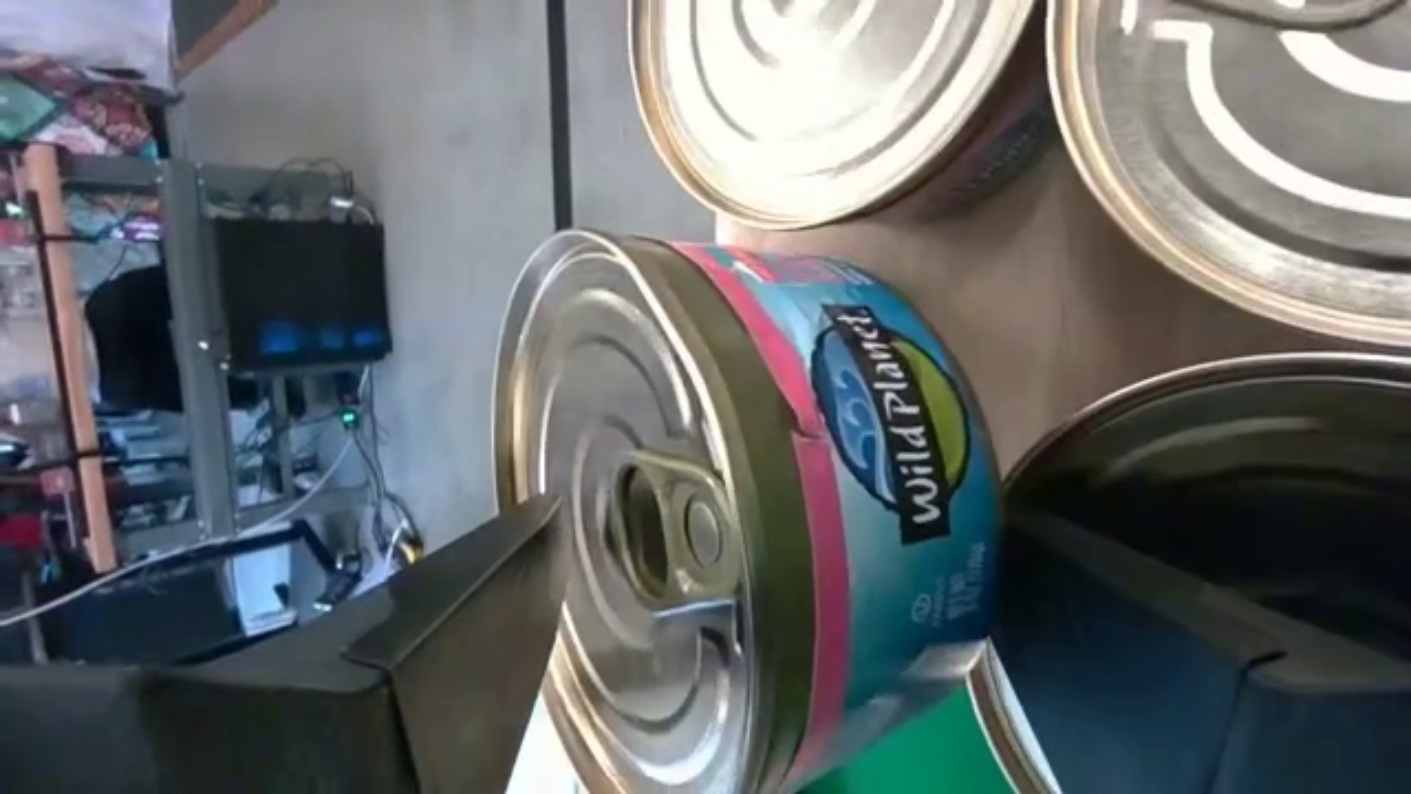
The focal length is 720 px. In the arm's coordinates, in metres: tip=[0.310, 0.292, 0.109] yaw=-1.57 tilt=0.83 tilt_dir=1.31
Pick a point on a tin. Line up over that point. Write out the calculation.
Tin: pixel (750, 508)
Spot straight below the gripper: (776, 528)
Error right in the image ≈ 0.012 m (measured parallel to the ground, though from here the point appears left of the landing spot)
Error up in the image ≈ 0.010 m
Image right, in the arm's axes = (cos(yaw), sin(yaw)) = (cos(-1.57), sin(-1.57)) = (0.001, -1.000)
Image up, in the arm's axes = (-sin(yaw), cos(yaw)) = (1.000, 0.001)
Move = error right × image right + error up × image up = 0.012 × (0.001, -1.000) + 0.010 × (1.000, 0.001) = (0.010, -0.012) m
New position = tip + move = (0.310, 0.292) + (0.010, -0.012) = (0.320, 0.280) m
Length of the move = √(0.010² + (-0.012)²) = 0.016 m
Lined up before the move (within 0.02 m)? 0.016 < 0.02, so yes
